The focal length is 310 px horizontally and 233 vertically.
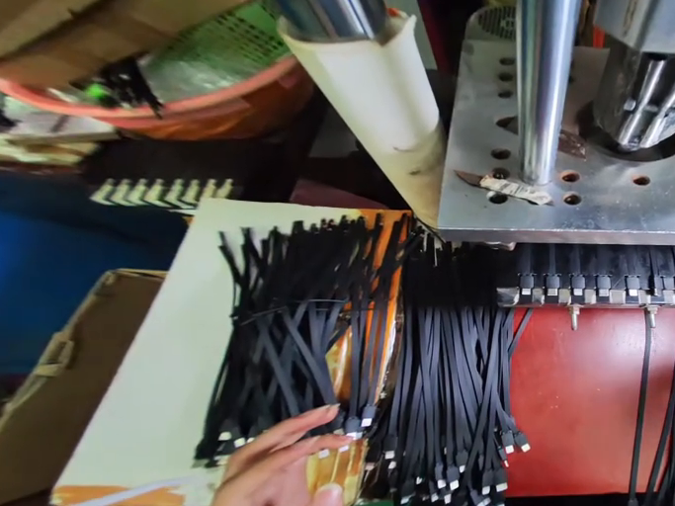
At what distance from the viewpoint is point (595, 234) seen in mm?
156

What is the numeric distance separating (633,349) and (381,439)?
27.1 centimetres

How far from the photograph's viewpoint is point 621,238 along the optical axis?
146mm

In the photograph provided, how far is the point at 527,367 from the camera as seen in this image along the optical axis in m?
0.27

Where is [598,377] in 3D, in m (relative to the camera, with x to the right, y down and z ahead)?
(0.227, 0.168, 0.231)

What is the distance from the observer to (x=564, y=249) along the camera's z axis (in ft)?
0.73

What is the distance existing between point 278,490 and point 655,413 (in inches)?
12.61

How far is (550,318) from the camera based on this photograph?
284 millimetres

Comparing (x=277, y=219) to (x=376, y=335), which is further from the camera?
(x=277, y=219)

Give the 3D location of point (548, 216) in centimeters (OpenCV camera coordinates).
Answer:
(11.5, -3.6, 17.3)

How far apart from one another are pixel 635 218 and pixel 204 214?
1.620ft

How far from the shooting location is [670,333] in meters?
0.21

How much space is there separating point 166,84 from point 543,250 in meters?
0.55

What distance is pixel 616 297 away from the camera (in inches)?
7.27

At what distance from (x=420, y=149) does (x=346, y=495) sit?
397mm

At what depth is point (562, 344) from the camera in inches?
10.44

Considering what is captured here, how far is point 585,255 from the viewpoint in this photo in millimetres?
211

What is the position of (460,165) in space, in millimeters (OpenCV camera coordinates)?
(72, -83, 220)

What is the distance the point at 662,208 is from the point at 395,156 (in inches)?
8.24
